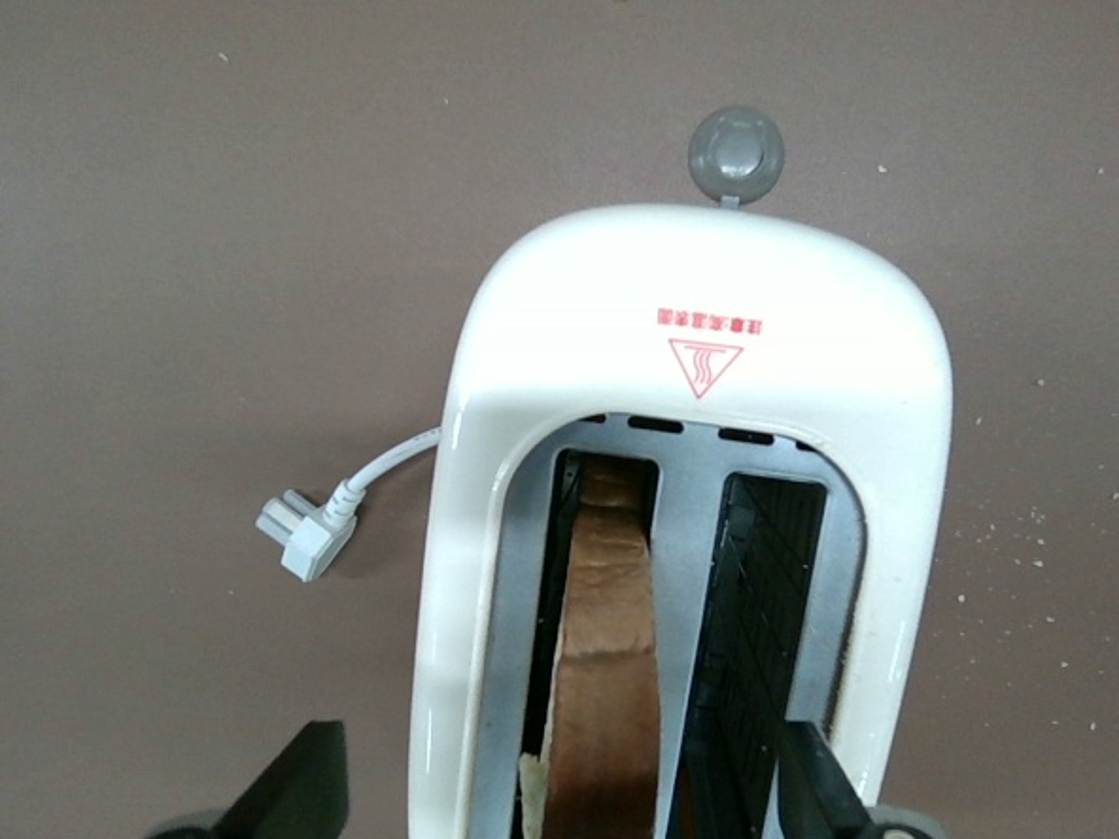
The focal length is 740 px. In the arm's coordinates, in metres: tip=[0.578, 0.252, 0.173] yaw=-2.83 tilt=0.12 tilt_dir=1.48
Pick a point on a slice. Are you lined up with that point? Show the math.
Slice: pixel (605, 662)
Going straight down, the gripper lands at: (565, 736)
Offset right in the image: about 0.010 m
Offset up in the image: about 0.029 m
Image right, in the arm's axes = (cos(yaw), sin(yaw)) = (cos(-2.83), sin(-2.83)) = (-0.952, -0.307)
Image up, in the arm's axes = (-sin(yaw), cos(yaw)) = (0.307, -0.952)
Move = offset right * image right + offset up * image up = 0.010 * (-0.952, -0.307) + 0.029 * (0.307, -0.952) = (-0.001, -0.031) m
New position = tip + move = (0.578, 0.252) + (-0.001, -0.031) = (0.577, 0.221) m
Length of the move = sqrt((-0.001)^2 + (-0.031)^2) = 0.031 m
Lined up (within 0.02 m)? 0.031 >= 0.02, so no
